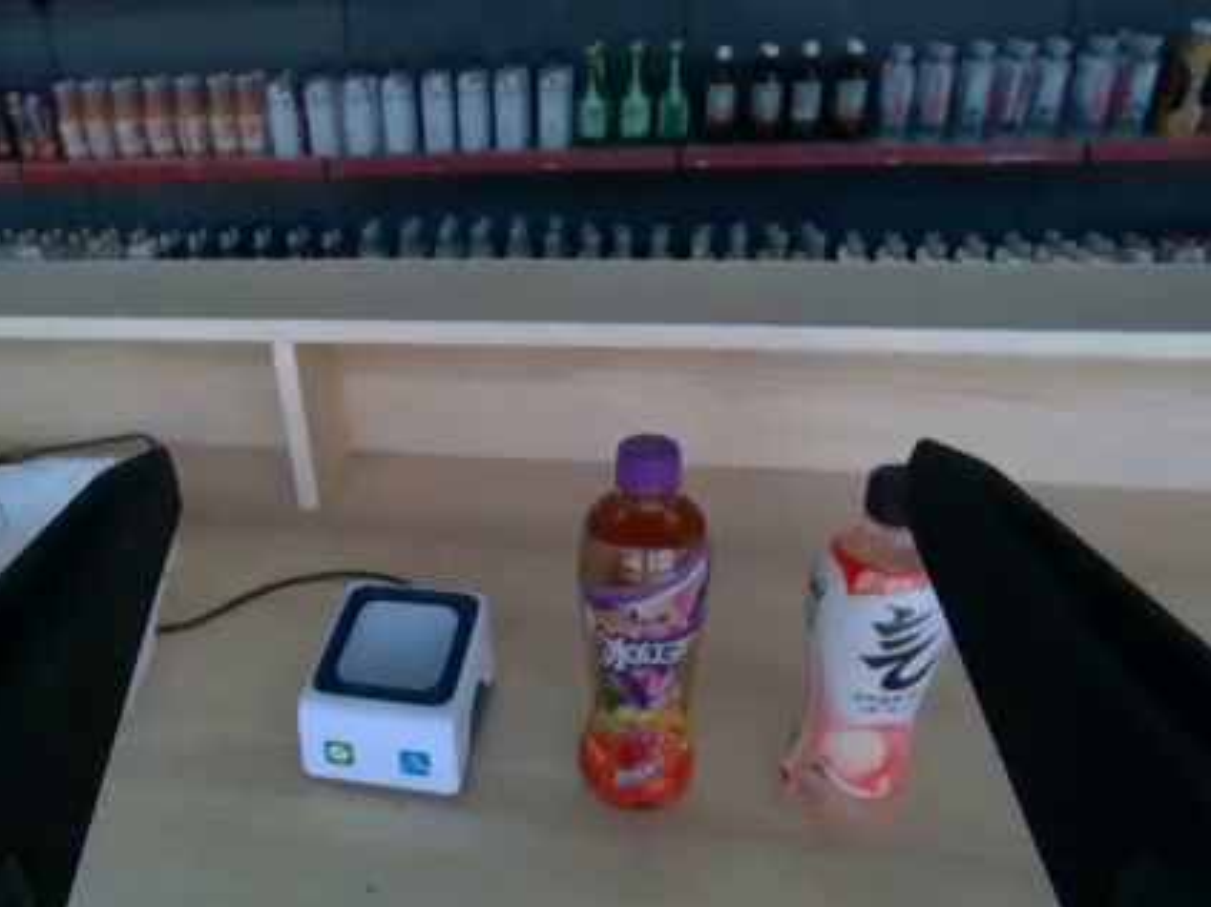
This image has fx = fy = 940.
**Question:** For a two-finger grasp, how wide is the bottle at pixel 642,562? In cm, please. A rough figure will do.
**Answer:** 5

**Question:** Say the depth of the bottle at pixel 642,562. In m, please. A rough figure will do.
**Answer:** 0.39

